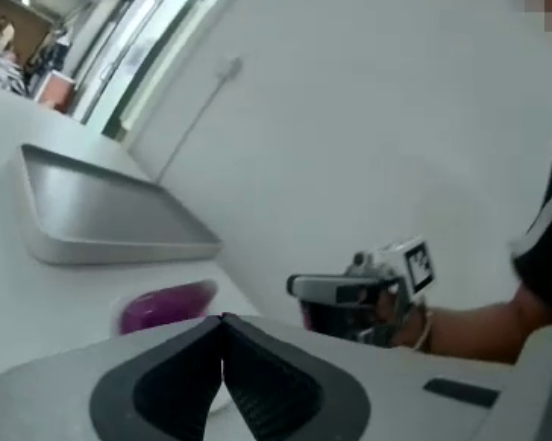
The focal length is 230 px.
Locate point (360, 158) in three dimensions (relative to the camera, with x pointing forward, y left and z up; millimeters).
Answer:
(581, -217, 153)

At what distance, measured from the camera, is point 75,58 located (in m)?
1.982

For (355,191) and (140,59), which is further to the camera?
(140,59)

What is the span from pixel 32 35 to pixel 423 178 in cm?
492.9

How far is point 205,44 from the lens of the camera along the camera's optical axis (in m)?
0.763

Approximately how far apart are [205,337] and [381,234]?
1.791 feet

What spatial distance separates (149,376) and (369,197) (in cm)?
58.7

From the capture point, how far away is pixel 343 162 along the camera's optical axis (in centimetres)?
59.2

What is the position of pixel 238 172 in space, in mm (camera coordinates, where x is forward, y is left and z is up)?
(677, 109, 147)

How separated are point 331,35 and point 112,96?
2132 mm

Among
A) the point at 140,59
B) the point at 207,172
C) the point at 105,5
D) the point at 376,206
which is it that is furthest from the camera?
the point at 105,5

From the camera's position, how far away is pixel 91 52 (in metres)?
2.046

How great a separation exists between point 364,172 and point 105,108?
2.387 meters

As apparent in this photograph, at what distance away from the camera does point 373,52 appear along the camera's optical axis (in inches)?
22.51

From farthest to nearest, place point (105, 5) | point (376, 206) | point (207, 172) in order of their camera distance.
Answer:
point (105, 5)
point (207, 172)
point (376, 206)

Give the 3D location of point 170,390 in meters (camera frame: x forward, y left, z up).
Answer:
(0.066, 0.033, -0.062)

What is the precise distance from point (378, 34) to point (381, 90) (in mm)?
201

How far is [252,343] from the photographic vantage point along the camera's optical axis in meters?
0.084

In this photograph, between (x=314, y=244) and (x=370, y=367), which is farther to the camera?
(x=314, y=244)

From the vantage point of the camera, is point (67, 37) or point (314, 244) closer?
point (314, 244)

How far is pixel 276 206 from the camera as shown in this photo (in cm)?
63.5

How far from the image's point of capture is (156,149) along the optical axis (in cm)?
79.4

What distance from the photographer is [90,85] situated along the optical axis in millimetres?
1900
